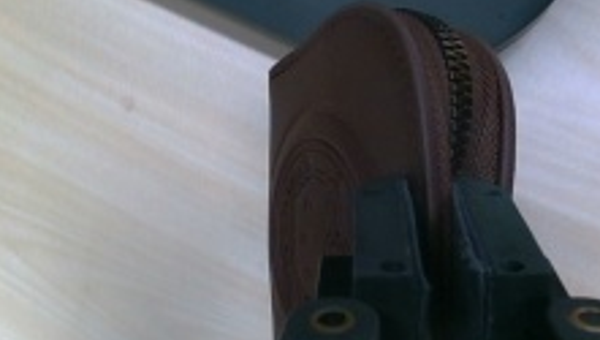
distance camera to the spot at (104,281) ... 26.9 cm
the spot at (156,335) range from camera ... 26.4 cm
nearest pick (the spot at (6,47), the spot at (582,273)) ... The spot at (582,273)
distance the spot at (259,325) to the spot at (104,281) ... 7.1 cm
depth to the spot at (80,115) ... 27.2 cm
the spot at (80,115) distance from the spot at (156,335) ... 10.2 cm
